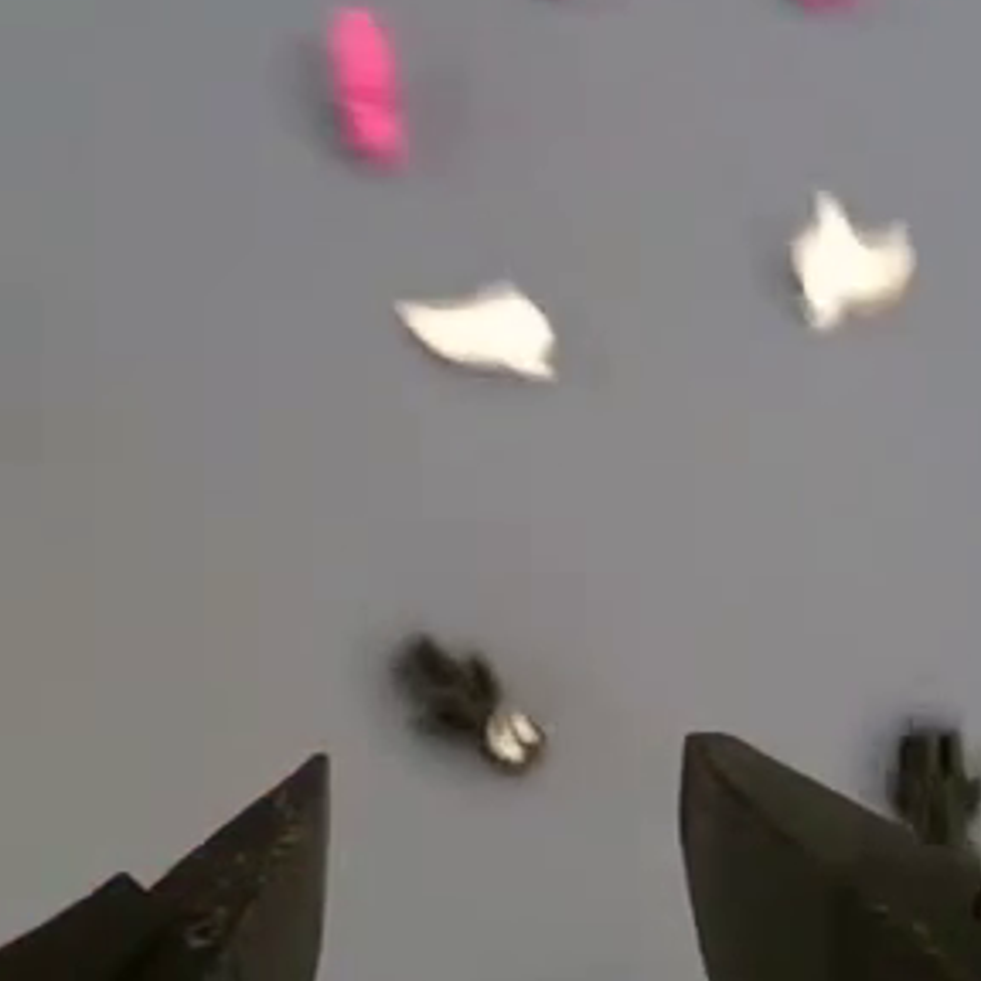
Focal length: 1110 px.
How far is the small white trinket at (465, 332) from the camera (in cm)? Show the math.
True size ~ 3.1 cm
Endpoints: (413, 332), (553, 332)
Size in the image = 553 - 413 = 140 px
Depth = focal length * true size / size in the image = 1110 * 3.1 / 140 = 24.6 cm
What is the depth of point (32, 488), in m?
0.23
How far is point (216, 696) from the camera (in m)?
0.22
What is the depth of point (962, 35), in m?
0.32
